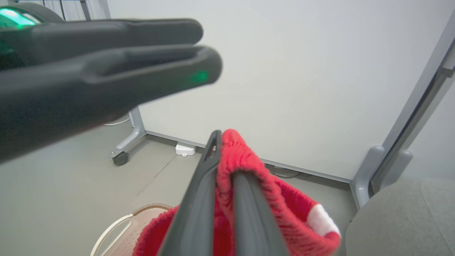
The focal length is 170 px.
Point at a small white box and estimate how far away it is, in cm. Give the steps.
Position in the image: (185, 149)
Opposite edges: (175, 147), (195, 153)
Span in pixels = sqrt((195 - 175)**2 + (153 - 147)**2) = 21 px
Physical span ~ 9.5 cm
Distance from the camera = focal length * physical span / span in pixels = 170 * 9.5 / 21 = 76.9 cm
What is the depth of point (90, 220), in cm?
55.4
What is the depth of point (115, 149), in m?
0.749
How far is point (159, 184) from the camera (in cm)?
68.1
